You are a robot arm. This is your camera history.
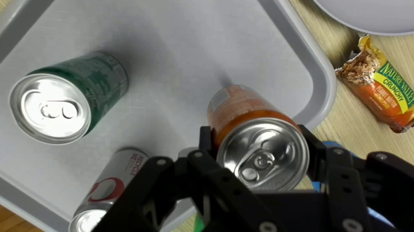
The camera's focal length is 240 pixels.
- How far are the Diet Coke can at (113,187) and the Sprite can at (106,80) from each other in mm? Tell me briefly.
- About 102 millimetres, straight-line.
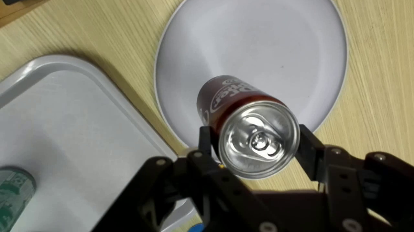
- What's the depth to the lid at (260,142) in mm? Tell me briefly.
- About 150 millimetres.
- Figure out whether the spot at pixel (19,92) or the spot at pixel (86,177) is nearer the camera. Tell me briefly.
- Closer: the spot at pixel (19,92)
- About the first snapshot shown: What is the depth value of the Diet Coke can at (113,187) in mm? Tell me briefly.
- About 225 millimetres.
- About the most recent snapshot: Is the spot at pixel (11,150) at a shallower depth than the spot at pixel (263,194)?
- Nope
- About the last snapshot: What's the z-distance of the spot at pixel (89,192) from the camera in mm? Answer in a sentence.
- That's 341 millimetres.
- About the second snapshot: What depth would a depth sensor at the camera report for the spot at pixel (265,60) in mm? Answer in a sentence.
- It's about 317 millimetres away.
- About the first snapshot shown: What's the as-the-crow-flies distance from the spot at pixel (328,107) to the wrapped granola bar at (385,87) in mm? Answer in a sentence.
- The distance is about 59 millimetres.
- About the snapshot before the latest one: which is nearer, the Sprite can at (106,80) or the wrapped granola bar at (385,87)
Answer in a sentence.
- That would be the Sprite can.
